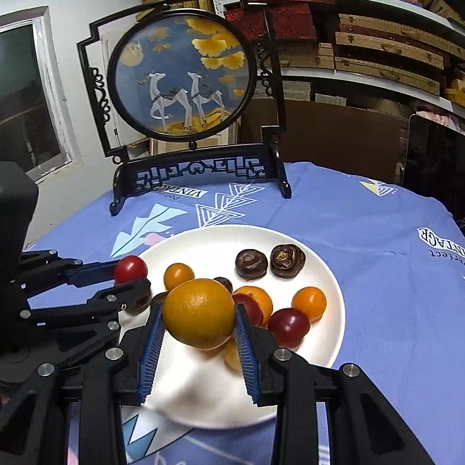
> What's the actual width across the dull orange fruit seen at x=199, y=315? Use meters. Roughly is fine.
0.04 meters.
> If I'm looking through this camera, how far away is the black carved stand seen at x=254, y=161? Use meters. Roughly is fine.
0.48 meters.
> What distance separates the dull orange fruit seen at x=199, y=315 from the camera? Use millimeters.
102 millimeters.
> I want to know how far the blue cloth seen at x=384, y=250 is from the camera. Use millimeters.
273 millimeters.
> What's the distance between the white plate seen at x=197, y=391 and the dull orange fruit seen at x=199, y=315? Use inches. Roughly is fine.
5 inches.
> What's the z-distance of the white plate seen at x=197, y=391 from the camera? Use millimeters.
186 millimeters.
